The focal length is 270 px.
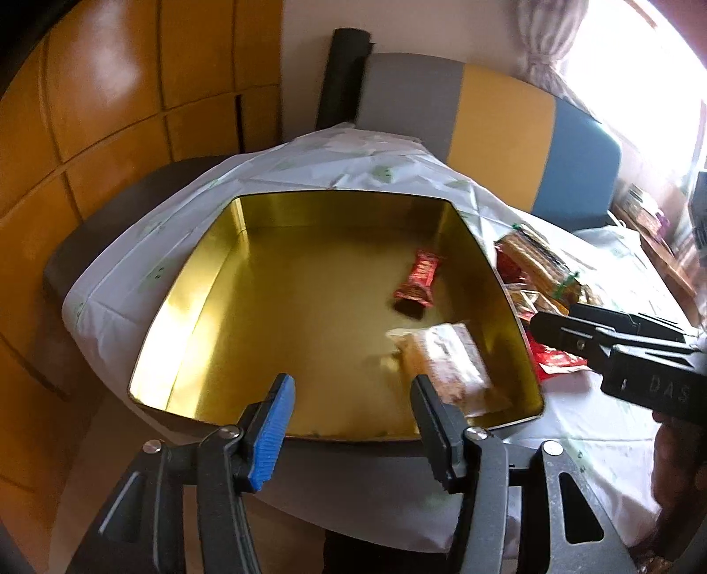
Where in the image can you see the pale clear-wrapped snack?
[451, 367]

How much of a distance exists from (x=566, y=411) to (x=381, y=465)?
0.183 m

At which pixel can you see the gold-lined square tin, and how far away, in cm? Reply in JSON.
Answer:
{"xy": [186, 292], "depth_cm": 21.5}

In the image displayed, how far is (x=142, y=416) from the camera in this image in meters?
0.174

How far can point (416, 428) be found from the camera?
18.1cm

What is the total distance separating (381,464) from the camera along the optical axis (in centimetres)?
16.2

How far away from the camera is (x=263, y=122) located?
104.3 centimetres

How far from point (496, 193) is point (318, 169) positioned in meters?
0.753

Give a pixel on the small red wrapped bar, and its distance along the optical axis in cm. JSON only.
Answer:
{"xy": [418, 283], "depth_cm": 25.7}

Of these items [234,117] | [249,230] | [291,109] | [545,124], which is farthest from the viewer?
[291,109]

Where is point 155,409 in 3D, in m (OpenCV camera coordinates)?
(-0.119, 0.062, 0.126)

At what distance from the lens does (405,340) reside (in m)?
0.199

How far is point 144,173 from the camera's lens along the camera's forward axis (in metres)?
0.580

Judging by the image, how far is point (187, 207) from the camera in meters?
0.387

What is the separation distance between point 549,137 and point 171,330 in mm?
1192

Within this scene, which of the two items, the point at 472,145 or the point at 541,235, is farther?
the point at 472,145

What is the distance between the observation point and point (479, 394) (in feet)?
0.559

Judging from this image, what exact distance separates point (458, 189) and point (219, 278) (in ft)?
1.428

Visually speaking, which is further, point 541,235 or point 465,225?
point 541,235

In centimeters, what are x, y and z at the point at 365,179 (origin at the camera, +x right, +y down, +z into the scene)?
(2.6, -23.3, 45.1)
